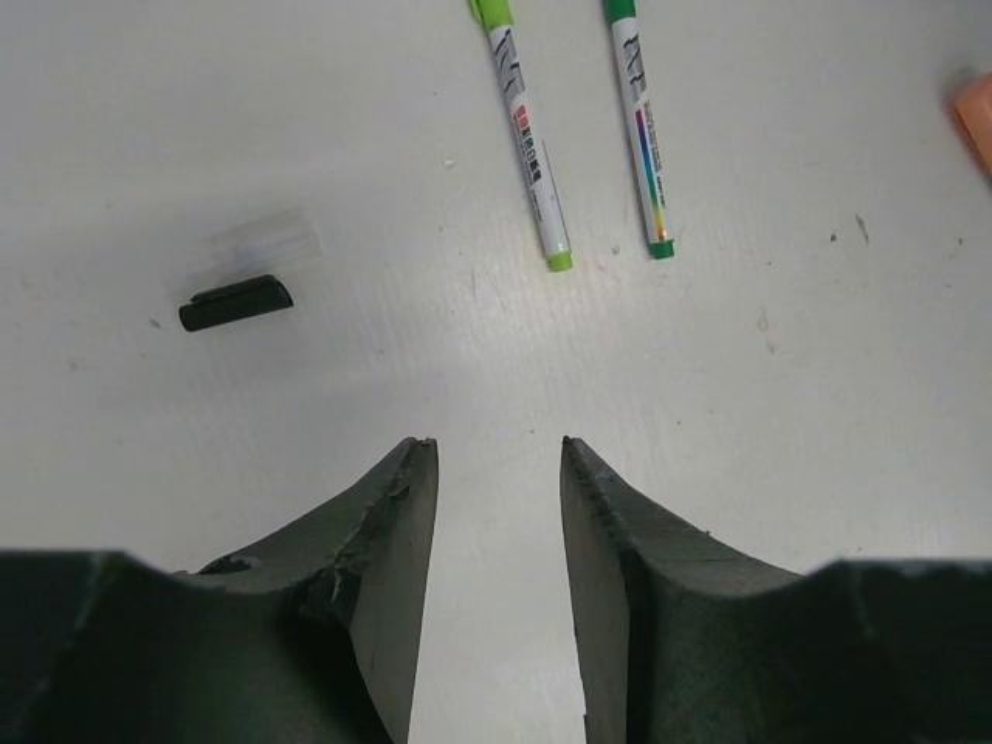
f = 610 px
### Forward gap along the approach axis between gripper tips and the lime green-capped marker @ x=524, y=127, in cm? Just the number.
15.7

